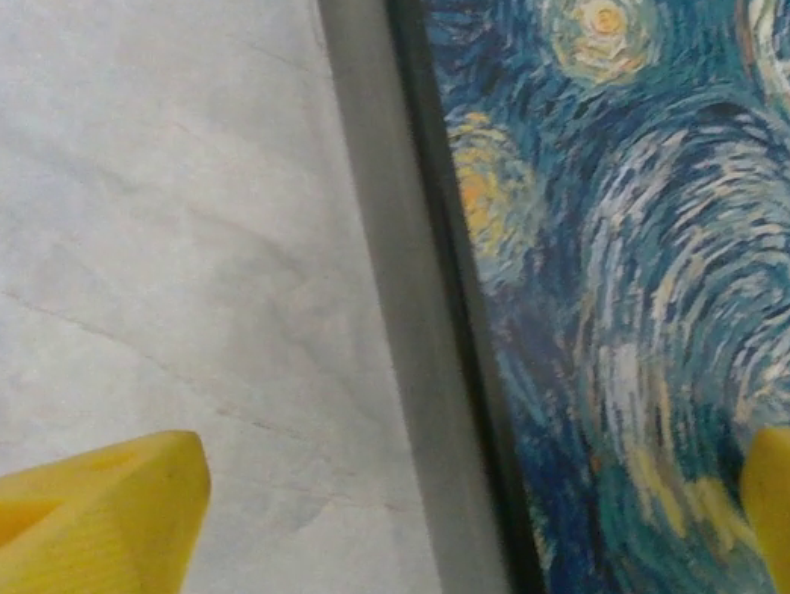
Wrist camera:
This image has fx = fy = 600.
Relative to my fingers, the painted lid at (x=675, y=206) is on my right.
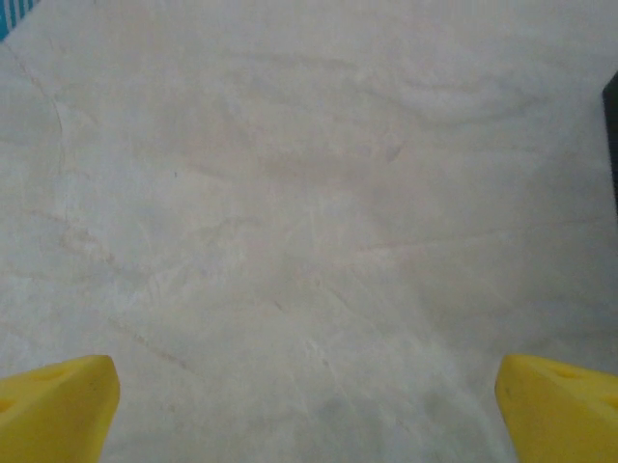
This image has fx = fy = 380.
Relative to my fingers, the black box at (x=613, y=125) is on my right.
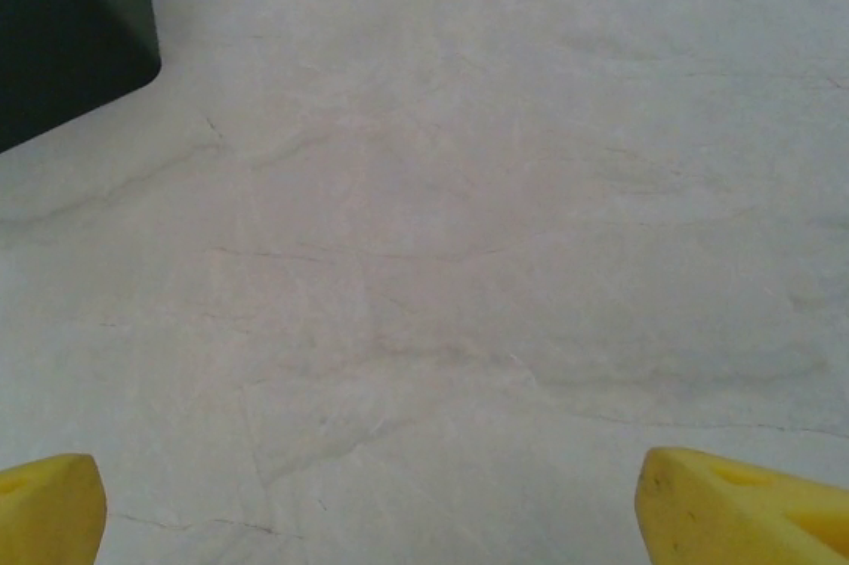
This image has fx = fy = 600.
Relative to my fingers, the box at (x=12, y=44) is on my left.
